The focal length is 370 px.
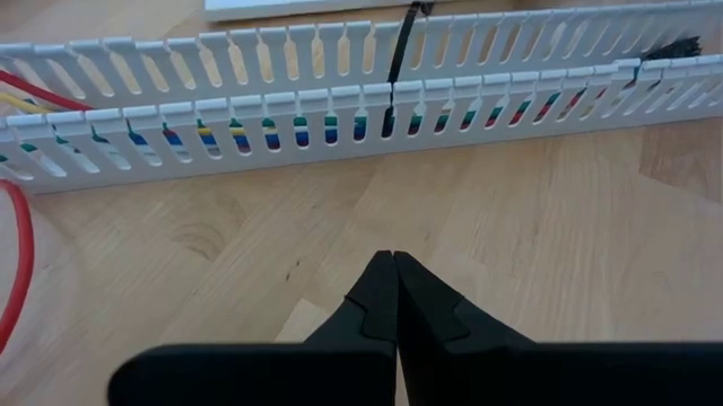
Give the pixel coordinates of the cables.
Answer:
(302, 134)

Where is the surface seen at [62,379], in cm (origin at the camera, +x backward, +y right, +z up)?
(-14.1, -11.8, -6.8)

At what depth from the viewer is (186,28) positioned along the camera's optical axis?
24.7 centimetres

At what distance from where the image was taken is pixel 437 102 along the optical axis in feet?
0.57

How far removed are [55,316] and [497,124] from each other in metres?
0.23

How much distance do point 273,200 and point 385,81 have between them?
9.5cm

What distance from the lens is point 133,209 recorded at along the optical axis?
179 millimetres

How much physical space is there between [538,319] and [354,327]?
131 mm

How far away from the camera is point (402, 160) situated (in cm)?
20.3

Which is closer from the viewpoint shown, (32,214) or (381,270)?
(381,270)

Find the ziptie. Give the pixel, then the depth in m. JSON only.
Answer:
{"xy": [398, 56], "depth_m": 0.192}

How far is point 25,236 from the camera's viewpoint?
159mm

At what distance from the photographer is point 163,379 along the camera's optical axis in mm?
35

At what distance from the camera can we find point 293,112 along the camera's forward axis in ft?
0.54

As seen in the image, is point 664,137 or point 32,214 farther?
point 664,137

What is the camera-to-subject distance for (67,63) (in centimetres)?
17.7

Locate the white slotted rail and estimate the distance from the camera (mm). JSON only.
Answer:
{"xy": [338, 113], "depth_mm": 171}

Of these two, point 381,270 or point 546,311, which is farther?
point 546,311

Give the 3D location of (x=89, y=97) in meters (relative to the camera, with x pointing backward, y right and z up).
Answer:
(-0.189, -0.143, 0.057)

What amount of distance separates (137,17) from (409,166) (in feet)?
0.72
